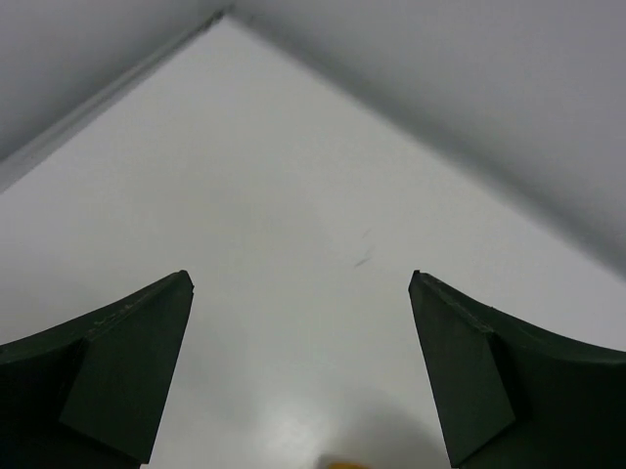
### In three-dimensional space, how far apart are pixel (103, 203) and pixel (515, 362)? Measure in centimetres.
43.8 cm

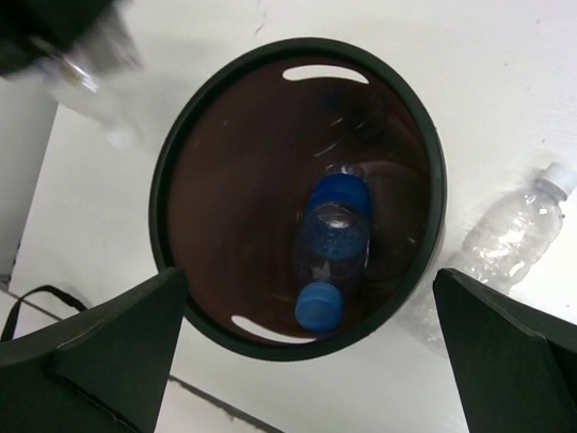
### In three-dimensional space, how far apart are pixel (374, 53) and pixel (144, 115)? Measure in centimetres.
35.0 cm

